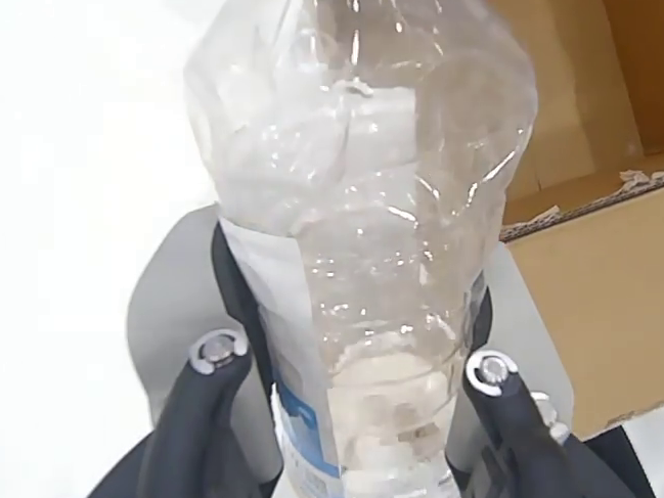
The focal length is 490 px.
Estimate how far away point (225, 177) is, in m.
0.090
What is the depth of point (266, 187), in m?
0.086
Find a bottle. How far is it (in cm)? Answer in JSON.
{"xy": [361, 104], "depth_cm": 7.9}
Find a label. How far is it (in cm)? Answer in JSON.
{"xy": [270, 262], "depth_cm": 9.5}
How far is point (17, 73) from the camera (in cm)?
40.7
